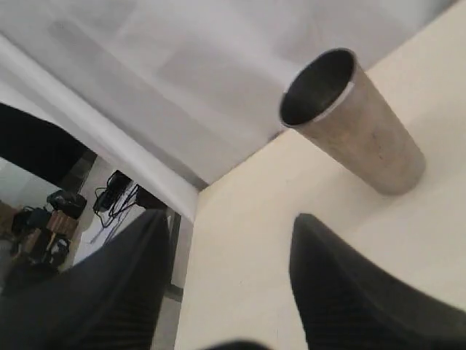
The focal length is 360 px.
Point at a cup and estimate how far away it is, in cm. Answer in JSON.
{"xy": [353, 119], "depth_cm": 30.1}
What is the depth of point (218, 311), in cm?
49.8
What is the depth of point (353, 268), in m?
0.08
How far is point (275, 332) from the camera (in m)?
0.41
